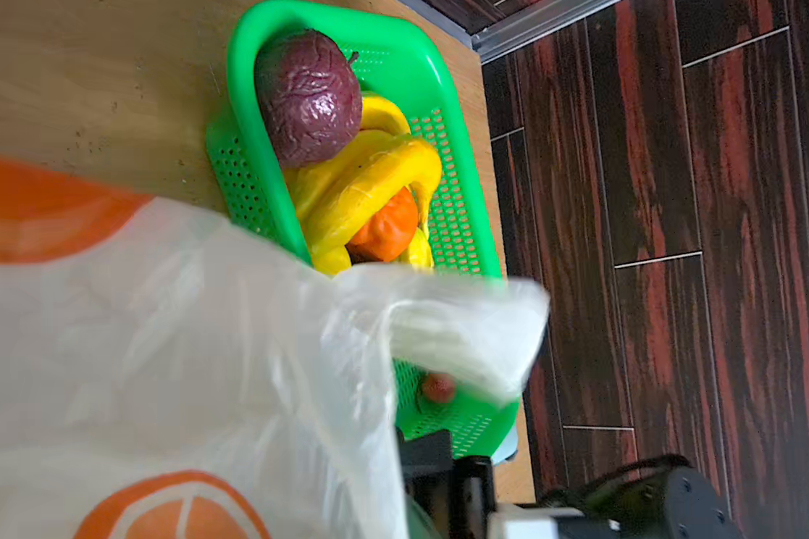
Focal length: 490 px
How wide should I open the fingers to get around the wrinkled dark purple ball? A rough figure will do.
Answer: 6 centimeters
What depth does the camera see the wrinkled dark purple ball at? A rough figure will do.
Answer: 29 centimeters
